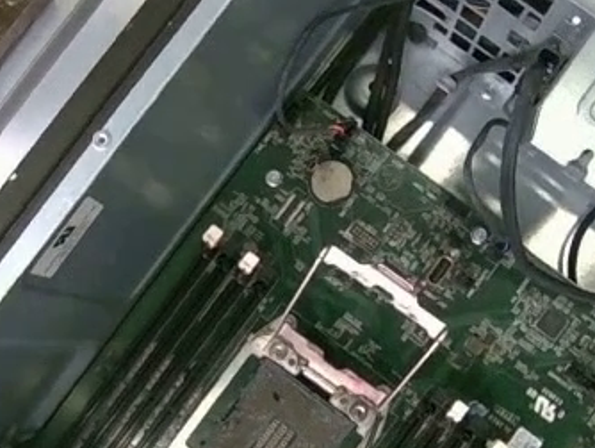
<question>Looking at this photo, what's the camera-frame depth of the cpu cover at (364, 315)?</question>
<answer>Roughly 0.330 metres</answer>
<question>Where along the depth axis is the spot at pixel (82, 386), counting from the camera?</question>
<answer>Roughly 0.329 metres</answer>
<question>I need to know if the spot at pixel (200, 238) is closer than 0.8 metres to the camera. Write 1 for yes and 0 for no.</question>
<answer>1</answer>
